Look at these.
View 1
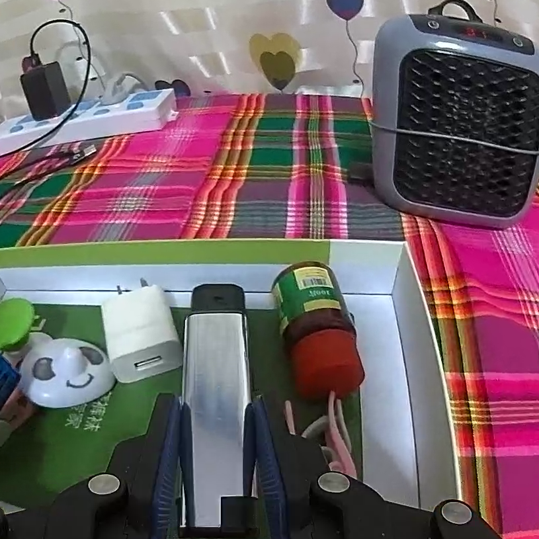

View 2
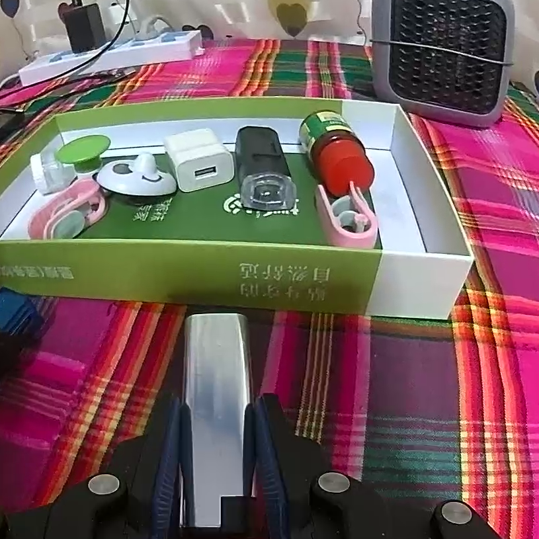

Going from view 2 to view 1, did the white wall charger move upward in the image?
no
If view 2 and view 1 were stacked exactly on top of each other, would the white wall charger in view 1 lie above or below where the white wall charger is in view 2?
below
